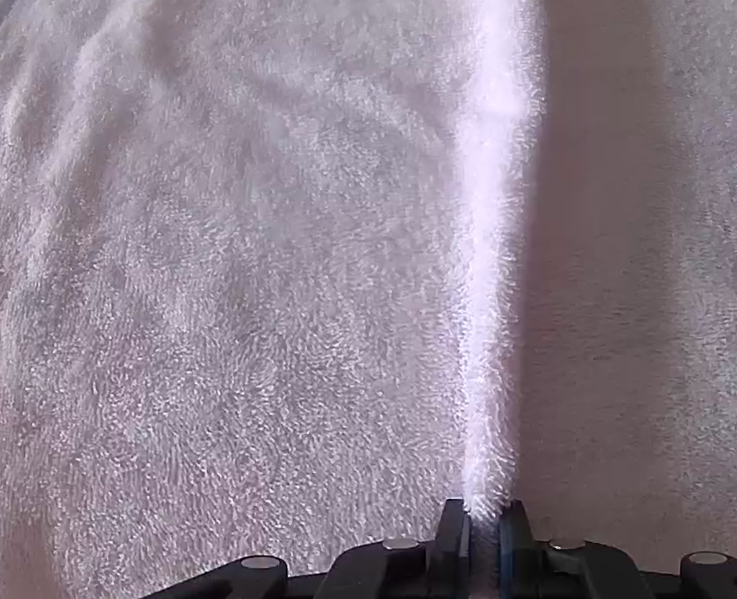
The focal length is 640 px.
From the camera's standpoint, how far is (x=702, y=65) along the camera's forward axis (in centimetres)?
23.1

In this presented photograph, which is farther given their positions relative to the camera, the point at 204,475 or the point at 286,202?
the point at 286,202

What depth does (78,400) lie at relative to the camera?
19.0 centimetres

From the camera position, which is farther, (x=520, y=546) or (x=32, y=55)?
(x=32, y=55)

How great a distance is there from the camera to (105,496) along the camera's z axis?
179mm

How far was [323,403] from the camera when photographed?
18.7 cm

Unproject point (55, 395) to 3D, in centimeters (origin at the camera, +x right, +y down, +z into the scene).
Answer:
(-10.3, 2.8, 19.0)

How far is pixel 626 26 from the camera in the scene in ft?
0.778

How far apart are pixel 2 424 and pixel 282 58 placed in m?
0.164

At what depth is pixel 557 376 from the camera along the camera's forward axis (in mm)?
185

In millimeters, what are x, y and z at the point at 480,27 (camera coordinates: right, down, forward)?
(39, -105, 228)

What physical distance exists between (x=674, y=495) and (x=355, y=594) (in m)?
0.122

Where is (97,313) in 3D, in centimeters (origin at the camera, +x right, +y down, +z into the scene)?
(-9.1, 0.3, 20.2)

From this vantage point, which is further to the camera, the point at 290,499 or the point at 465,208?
the point at 465,208

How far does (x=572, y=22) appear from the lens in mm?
227

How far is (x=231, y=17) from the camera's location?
24.6cm

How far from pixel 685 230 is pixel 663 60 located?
0.080 meters

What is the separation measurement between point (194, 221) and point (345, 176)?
2.08 inches

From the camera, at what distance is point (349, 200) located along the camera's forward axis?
0.687ft

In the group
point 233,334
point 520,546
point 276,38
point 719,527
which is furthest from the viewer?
point 276,38

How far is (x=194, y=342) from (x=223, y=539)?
0.060 m

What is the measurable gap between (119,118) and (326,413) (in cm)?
14.2

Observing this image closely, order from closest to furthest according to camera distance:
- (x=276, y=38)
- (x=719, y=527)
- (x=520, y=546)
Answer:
(x=520, y=546) < (x=719, y=527) < (x=276, y=38)
